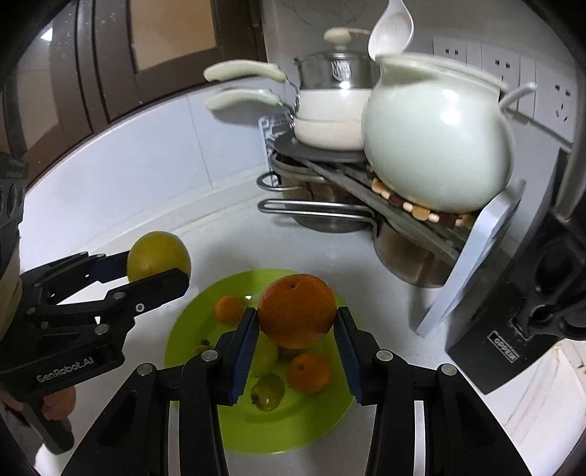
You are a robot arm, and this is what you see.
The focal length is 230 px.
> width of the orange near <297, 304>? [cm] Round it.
To fit around the orange near <297, 304>, the fingers should spread 4 cm.
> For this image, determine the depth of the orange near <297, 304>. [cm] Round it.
The estimated depth of the orange near <297, 304> from the camera is 10 cm.
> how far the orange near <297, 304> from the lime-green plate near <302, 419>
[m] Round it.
Measured point to point, the orange near <297, 304> and the lime-green plate near <302, 419> are 0.14 m apart.
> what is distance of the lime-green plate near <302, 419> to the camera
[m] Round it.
The depth of the lime-green plate near <302, 419> is 0.16 m.
